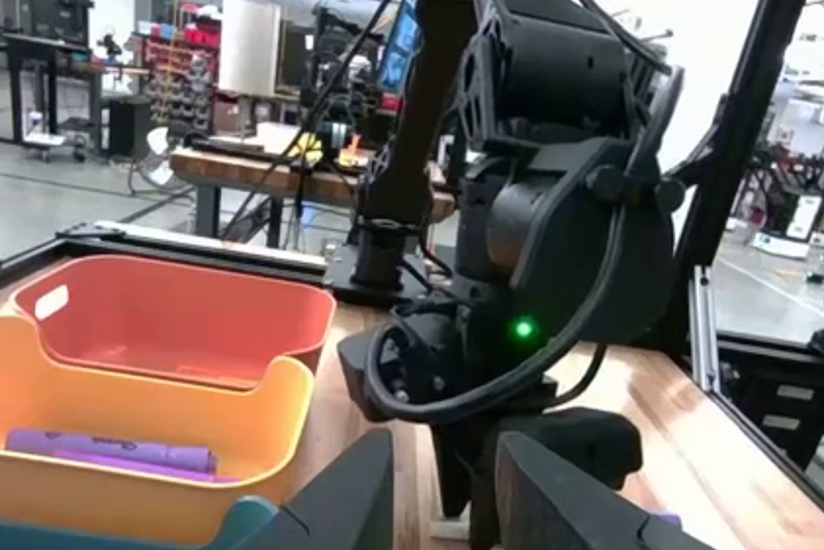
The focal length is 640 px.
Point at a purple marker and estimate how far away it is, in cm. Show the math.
Location: (171, 455)
Edge pixels: (6, 439), (217, 461)
Apparent size = √((217 - 6)² + (461 - 439)²) = 212 px
Physical size ≈ 11.5 cm
Distance = focal length × physical size / apparent size = 640 × 11.5 / 212 = 34.7 cm
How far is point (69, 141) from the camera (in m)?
4.165
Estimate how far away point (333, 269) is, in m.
0.781
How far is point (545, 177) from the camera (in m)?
0.266
